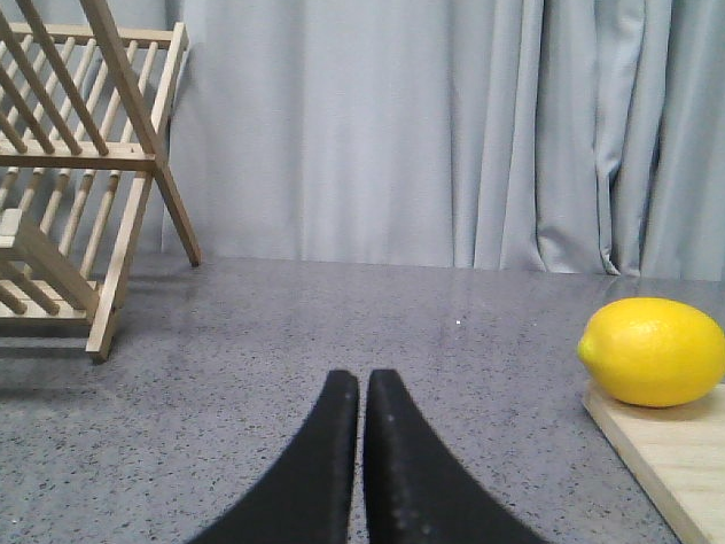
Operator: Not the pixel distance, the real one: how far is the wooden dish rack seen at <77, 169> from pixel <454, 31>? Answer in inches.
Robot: As the crow flies, the wooden dish rack seen at <77, 169> to pixel <454, 31> is 17.4 inches.
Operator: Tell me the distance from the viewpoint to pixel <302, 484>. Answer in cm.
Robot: In this image, the depth of pixel <302, 484> is roughly 7.6 centimetres.
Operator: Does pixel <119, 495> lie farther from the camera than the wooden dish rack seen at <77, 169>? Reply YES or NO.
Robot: NO.
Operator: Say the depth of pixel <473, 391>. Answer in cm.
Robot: From the lens, pixel <473, 391> is about 39.8 centimetres away.
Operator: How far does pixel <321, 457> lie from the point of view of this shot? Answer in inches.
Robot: The estimated depth of pixel <321, 457> from the camera is 3.2 inches.
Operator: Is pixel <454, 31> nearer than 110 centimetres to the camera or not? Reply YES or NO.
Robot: YES.
